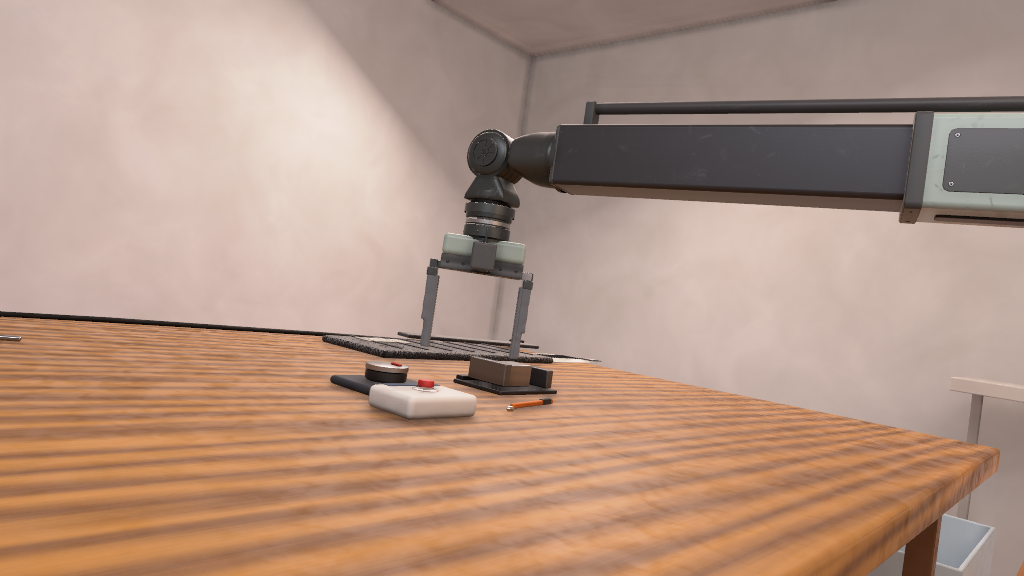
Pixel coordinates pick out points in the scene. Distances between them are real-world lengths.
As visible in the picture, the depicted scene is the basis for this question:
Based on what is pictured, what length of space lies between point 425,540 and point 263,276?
8.969 feet

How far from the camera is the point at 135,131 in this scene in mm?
2526

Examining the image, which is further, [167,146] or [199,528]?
[167,146]

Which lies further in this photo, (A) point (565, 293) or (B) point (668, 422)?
(A) point (565, 293)

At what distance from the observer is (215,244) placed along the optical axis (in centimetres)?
278.8

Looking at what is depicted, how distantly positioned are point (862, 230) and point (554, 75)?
6.530 ft

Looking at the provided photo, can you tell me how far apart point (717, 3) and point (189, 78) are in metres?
2.335

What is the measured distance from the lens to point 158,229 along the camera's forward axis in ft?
8.590

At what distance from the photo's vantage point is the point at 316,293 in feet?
10.368

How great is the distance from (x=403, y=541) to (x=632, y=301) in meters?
3.095

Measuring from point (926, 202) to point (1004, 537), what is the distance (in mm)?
2370

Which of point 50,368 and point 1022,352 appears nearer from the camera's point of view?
point 50,368

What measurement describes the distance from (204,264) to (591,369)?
5.798 feet

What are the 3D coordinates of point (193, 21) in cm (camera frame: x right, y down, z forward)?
(-126.3, -105.7, 264.3)

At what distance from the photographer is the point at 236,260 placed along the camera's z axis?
286.0 centimetres

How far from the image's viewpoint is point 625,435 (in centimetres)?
92.7

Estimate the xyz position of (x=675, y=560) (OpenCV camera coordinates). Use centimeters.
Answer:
(11.5, 19.1, 46.8)

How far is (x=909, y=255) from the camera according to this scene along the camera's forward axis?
8.632ft

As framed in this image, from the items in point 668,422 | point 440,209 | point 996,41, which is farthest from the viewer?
point 440,209

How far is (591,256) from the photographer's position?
3.651 meters

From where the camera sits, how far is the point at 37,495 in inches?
16.70

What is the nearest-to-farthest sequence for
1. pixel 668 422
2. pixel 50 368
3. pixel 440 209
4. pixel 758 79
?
pixel 50 368
pixel 668 422
pixel 758 79
pixel 440 209

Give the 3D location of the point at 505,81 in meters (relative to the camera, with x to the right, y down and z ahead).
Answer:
(-0.039, -1.228, 3.962)
